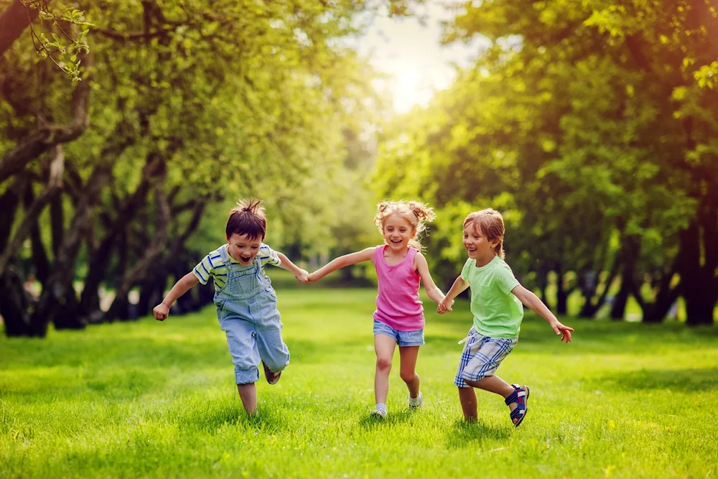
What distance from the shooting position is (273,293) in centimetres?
652

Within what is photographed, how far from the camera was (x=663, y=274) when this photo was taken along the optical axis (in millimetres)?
27188

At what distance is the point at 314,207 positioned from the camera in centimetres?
2631

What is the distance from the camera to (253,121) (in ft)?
47.0

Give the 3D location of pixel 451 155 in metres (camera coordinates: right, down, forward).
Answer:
(2.93, -2.67, 21.19)

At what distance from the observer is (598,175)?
51.5 ft

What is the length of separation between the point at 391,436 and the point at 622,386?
5.74m

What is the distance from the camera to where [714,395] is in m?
8.52

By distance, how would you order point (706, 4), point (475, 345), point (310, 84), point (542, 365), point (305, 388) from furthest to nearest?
point (310, 84)
point (542, 365)
point (706, 4)
point (305, 388)
point (475, 345)

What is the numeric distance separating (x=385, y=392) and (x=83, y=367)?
6662 mm

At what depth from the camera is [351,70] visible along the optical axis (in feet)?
50.7

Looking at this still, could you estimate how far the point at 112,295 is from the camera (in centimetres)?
5181

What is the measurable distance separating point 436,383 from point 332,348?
6548mm

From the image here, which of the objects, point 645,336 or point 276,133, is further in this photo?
point 645,336

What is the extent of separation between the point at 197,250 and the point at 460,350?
17.3 meters

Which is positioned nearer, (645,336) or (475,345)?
(475,345)

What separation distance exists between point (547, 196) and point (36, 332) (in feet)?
49.0

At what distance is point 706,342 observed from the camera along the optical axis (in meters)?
17.2

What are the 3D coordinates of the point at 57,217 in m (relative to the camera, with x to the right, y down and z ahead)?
(-9.06, -0.65, 20.02)

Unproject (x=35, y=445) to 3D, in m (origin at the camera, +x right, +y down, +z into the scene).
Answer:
(-2.45, 1.56, 5.06)

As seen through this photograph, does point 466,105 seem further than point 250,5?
Yes

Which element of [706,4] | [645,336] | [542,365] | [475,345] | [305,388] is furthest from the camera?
[645,336]

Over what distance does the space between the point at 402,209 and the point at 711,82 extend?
589 centimetres
